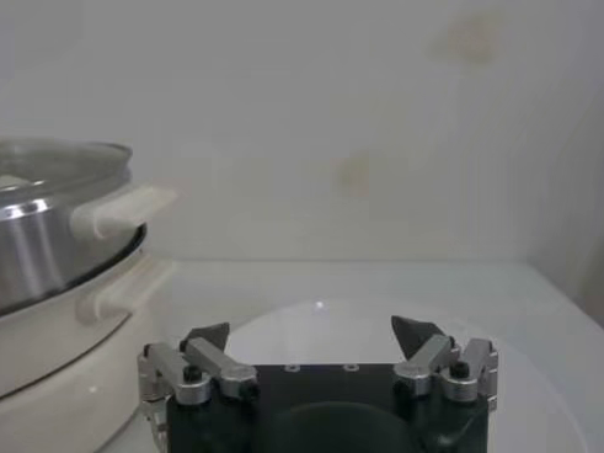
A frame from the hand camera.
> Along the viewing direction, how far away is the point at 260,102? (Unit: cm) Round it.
58 cm
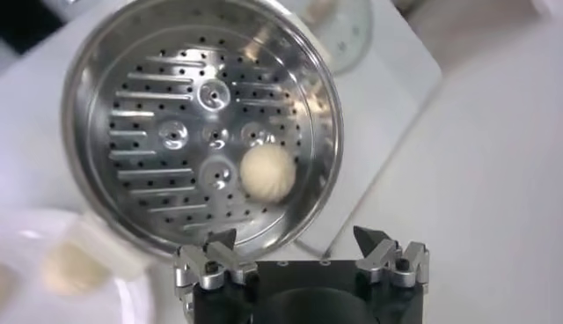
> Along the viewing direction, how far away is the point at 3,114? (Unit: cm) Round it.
41 cm
